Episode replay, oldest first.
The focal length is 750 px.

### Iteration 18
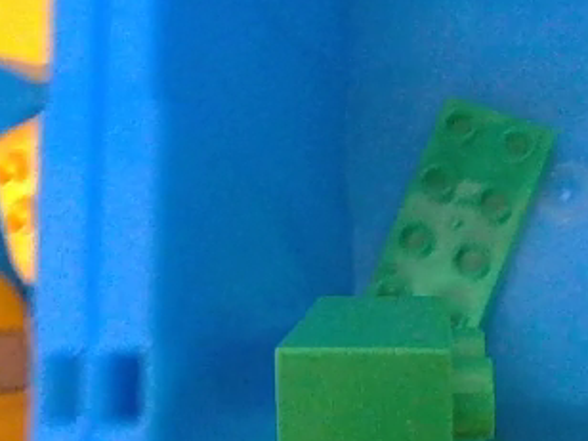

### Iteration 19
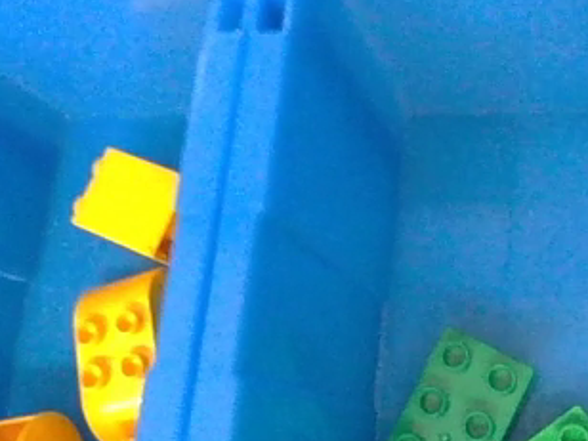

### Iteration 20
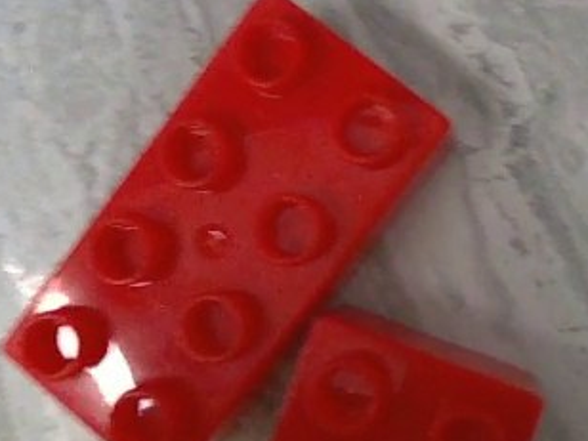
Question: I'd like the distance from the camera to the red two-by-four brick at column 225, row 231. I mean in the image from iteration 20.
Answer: Roughly 10.1 cm.

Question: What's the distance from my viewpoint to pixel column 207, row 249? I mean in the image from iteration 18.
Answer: Roughly 13.8 cm from the viewpoint.

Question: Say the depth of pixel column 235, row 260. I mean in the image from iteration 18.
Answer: Roughly 14.8 cm.

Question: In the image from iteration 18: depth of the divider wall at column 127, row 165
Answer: 12.5 cm.

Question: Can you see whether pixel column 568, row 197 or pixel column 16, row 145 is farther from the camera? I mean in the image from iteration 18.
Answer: Pixel column 16, row 145 sits farther back.

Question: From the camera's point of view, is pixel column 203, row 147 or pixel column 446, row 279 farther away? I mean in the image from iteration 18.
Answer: That would be pixel column 446, row 279.

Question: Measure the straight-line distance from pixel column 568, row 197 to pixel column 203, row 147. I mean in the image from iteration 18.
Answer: Looks like 11.3 cm.

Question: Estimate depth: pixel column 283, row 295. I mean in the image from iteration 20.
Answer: It's 9.9 cm away.

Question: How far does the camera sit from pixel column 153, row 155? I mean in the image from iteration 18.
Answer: 12.4 cm, roughly.

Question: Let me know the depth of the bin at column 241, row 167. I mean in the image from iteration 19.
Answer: That's 17.6 cm.

